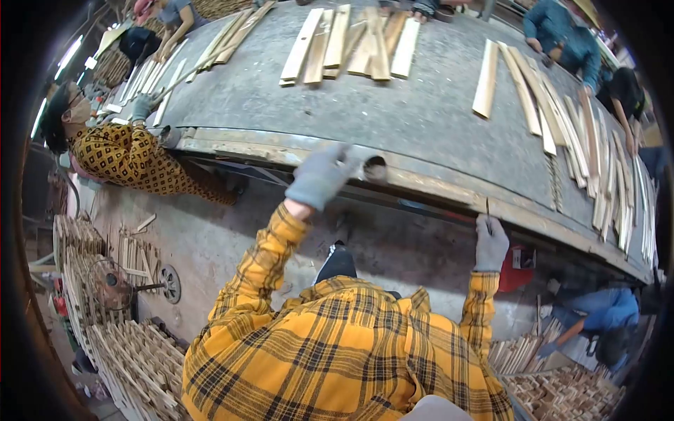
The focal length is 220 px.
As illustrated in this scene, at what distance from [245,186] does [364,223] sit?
2.862ft

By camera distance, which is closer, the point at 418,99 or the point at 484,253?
the point at 484,253

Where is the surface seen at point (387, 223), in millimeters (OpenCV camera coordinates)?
(279, 18, 1331)

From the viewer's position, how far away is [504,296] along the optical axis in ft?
3.548

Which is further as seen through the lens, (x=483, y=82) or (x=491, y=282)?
(x=483, y=82)

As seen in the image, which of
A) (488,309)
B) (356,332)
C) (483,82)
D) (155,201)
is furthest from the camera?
(155,201)

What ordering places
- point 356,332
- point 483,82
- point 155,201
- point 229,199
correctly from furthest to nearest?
point 155,201 > point 229,199 > point 483,82 > point 356,332

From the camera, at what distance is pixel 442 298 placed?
1152 mm

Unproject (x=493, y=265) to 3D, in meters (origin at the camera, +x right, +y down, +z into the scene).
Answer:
(0.285, 0.086, 0.333)

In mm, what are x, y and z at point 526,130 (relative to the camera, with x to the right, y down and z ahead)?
(569, -280, 444)

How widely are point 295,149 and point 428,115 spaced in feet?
1.219

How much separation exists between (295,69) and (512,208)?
0.757 m

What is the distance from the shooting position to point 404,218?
1302 mm

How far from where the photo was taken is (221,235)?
58.09 inches

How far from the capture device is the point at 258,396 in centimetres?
11.8

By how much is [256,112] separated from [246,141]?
10.5 cm

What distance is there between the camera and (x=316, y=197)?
0.980 ft

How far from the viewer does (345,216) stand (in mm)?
1368

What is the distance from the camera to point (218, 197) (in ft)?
3.913

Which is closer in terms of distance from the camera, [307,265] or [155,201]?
[307,265]

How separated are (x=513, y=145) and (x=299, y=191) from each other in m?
0.593

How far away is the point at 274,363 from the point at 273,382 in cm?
2.0

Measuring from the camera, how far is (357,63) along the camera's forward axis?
536 millimetres
